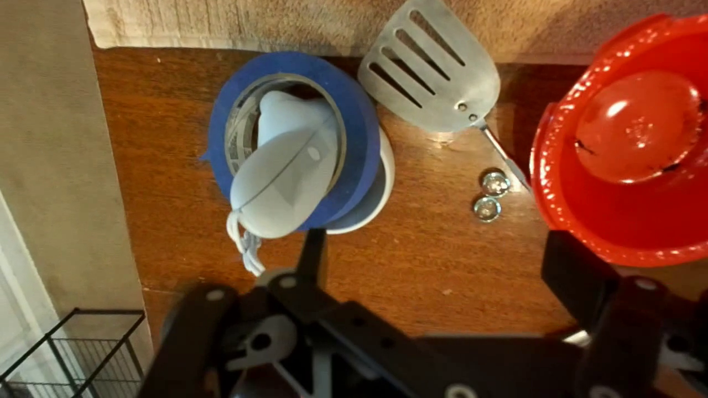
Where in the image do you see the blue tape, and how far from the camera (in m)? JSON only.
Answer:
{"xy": [357, 130], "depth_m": 0.215}

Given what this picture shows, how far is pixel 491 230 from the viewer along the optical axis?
0.304 meters

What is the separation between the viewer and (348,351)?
0.280 ft

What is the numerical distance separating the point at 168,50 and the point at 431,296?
0.885ft

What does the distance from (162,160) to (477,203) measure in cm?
24.1

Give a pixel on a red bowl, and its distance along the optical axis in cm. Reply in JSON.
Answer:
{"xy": [636, 210], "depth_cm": 27.1}

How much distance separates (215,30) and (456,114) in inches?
6.46

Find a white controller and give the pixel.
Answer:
[282, 182]

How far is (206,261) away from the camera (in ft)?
1.148

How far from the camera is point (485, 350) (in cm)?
9.1

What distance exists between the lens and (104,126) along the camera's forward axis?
1122 mm

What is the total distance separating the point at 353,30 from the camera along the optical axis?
0.251 metres

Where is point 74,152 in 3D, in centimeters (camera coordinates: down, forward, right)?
(-13.9, 117.1, -81.3)

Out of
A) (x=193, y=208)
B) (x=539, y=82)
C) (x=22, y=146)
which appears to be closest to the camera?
(x=539, y=82)

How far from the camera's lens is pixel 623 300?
0.102 meters

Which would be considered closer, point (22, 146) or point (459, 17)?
point (459, 17)

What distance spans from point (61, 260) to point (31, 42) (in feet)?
2.316

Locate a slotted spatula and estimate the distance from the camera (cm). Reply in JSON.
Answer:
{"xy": [428, 72], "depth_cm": 24.5}

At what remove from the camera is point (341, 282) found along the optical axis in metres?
0.343

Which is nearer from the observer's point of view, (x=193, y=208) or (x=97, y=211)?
(x=193, y=208)

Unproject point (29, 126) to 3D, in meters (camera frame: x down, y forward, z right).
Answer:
(-0.210, 1.150, -0.927)
